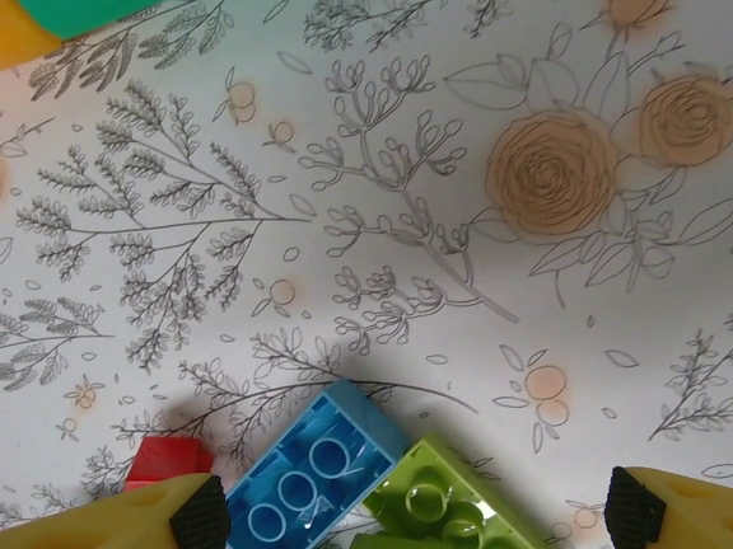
Prompt: If the photo were mistakenly rotated 180 degrees and then flipped top-to-bottom, which side of centre would the red lego at (162, 458) be on, right or left?
A: left B: right
Response: B: right

Prompt: The red lego at (162, 458) would fall on which page of a book spread, left or right, if the image is printed mirrored?
A: right B: left
Response: A: right

